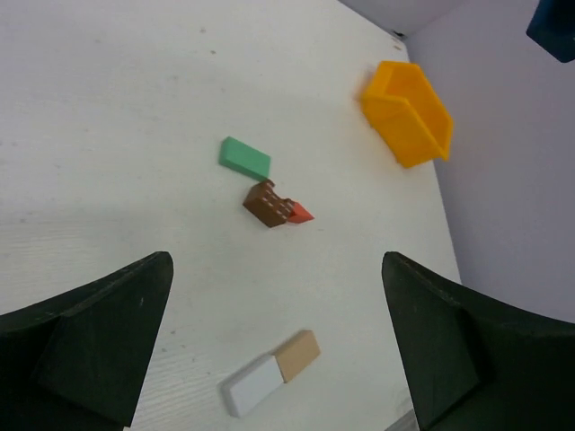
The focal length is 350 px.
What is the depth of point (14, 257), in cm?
24.3
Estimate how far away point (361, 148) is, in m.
0.59
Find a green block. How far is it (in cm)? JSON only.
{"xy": [244, 158], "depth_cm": 39.2}
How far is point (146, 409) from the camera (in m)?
0.28
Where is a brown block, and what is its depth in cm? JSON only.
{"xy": [269, 204], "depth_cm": 37.9}
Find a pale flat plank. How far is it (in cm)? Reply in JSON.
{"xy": [269, 373], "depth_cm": 35.7}
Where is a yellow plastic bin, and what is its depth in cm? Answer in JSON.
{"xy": [409, 112], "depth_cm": 56.5}
